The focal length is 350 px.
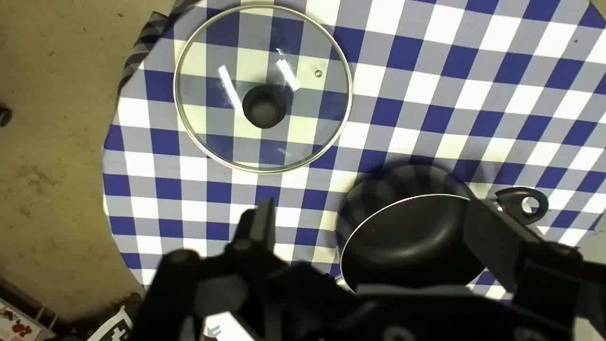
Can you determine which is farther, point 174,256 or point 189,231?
point 189,231

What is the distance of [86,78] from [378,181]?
111.3cm

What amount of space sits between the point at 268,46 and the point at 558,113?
454mm

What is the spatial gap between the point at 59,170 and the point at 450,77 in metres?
1.466

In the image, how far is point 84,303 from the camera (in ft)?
5.890

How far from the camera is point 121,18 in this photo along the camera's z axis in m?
1.082

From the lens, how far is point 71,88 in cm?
119.2

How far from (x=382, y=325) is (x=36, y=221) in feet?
6.052

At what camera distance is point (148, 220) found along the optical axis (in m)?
0.602

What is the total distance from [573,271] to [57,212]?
70.33 inches

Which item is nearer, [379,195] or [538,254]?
[538,254]

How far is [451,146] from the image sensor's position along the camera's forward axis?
0.557 metres

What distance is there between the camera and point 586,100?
1.731 feet

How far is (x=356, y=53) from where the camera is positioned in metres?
0.466

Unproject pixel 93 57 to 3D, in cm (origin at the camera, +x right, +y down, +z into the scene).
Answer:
(-68.8, -37.5, 114.2)

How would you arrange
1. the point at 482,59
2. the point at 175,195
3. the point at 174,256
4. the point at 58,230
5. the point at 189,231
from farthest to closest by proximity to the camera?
1. the point at 58,230
2. the point at 189,231
3. the point at 175,195
4. the point at 482,59
5. the point at 174,256

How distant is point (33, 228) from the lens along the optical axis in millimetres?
1513

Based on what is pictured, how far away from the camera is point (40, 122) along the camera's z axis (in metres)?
1.250

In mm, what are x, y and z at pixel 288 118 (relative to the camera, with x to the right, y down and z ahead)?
(-22, -78, 508)

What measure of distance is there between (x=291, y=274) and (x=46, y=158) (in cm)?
158.8

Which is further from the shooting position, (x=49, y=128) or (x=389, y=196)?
(x=49, y=128)

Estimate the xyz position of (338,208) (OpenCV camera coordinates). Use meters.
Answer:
(0.062, 0.065, 0.612)

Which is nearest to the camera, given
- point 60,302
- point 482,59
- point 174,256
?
point 174,256
